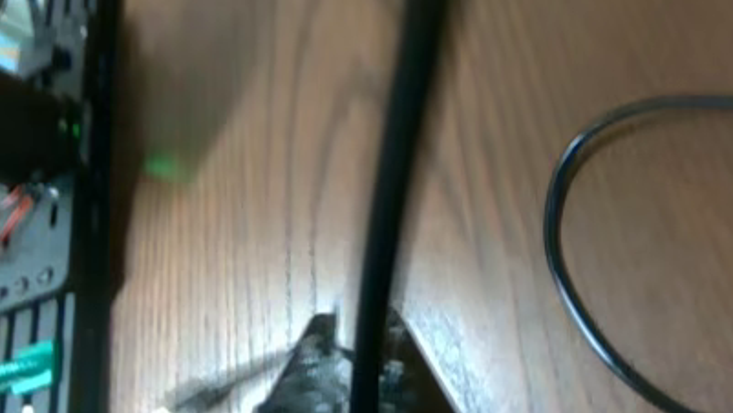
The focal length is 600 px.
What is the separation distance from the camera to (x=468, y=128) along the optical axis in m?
0.258

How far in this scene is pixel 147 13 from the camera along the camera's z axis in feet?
1.300

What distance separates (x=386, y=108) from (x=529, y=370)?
0.131 meters

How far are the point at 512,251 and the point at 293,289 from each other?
0.330 feet

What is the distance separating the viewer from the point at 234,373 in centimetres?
27.5

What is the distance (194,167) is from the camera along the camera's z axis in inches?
12.90

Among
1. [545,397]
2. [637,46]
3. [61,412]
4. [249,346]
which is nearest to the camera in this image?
[545,397]

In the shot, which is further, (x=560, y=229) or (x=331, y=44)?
(x=331, y=44)

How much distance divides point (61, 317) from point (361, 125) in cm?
19.0

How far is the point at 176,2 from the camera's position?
384mm

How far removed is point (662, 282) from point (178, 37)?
307mm

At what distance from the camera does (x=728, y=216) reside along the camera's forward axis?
0.206 m

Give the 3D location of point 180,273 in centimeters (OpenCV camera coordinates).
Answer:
(-9.7, 3.4, 30.9)

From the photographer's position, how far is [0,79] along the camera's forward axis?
307 millimetres

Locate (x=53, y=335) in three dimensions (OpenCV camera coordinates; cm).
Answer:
(-16.5, 6.8, 31.0)

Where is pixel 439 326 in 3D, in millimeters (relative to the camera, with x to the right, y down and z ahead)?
(28, 46, 239)

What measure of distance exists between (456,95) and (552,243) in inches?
3.15

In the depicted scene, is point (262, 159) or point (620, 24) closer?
point (620, 24)

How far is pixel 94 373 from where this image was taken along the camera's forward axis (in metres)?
0.308

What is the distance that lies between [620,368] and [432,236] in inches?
3.30

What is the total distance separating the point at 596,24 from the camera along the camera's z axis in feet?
0.808

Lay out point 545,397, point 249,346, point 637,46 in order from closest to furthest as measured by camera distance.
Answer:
point 545,397 < point 637,46 < point 249,346

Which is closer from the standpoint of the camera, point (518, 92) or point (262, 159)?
point (518, 92)
